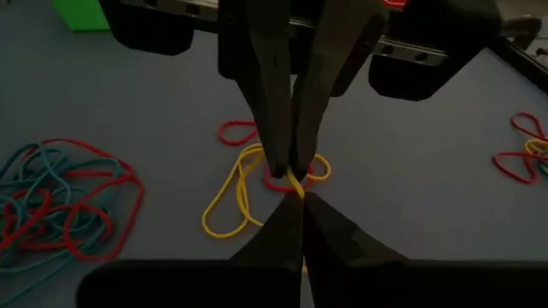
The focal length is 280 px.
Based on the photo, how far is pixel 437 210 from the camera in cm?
22.9

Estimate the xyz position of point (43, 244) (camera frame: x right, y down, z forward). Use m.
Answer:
(-0.138, 0.052, 0.163)

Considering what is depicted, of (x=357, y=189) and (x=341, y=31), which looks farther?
(x=357, y=189)

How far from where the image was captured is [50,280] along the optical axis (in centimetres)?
16.1

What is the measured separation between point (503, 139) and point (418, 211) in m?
0.170

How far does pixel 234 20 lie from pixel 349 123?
195mm

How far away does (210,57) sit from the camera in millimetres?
340

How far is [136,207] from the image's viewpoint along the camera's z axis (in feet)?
0.641

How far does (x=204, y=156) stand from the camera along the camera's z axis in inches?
9.31

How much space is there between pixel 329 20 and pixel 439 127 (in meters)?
0.246

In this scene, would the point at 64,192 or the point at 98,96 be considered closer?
the point at 64,192

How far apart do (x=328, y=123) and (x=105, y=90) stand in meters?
0.226

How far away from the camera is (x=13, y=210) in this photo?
172mm

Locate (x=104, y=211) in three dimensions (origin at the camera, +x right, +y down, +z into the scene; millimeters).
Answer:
(-114, 37, 185)

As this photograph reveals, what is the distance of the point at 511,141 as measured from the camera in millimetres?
304

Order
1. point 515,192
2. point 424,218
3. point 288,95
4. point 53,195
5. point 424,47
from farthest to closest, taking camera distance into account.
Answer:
point 515,192 → point 424,218 → point 53,195 → point 424,47 → point 288,95

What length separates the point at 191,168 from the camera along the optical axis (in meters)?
0.226
